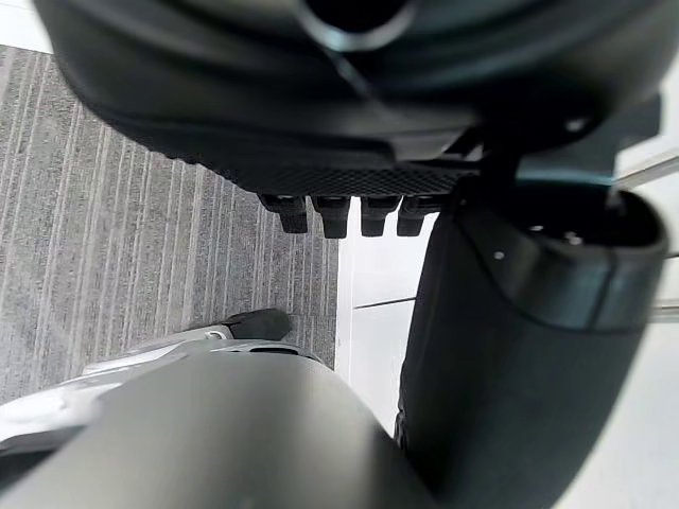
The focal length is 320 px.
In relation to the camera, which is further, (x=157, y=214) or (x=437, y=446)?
(x=157, y=214)

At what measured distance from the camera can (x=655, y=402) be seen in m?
0.153

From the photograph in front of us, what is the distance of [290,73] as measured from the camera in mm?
45

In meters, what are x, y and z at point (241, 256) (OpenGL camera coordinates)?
(-0.223, 0.029, -0.624)

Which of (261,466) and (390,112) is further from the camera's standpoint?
(261,466)

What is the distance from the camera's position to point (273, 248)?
64.8cm

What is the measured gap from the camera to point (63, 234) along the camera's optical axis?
0.531 metres

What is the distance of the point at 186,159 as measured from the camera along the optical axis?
6.7cm

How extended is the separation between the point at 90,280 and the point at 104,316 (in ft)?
0.214

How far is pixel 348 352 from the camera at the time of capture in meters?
0.581

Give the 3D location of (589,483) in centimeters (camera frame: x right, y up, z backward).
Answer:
(13.3, -12.0, -17.9)

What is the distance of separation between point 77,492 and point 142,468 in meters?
0.013

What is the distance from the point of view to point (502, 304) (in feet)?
0.157

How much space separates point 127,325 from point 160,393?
56.7 centimetres

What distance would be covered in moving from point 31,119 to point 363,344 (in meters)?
0.687

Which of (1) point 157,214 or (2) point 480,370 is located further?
(1) point 157,214

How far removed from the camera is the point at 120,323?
54.3cm

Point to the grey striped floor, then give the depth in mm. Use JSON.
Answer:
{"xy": [159, 265], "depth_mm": 574}
